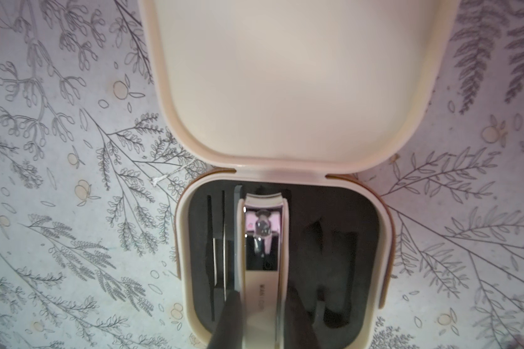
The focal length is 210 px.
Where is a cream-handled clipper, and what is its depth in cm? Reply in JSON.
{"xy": [262, 212], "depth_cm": 8.1}
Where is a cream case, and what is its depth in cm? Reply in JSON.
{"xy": [294, 87], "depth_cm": 7.2}
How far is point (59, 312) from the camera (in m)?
0.17
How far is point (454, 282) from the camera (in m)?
0.12
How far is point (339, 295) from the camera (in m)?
0.12
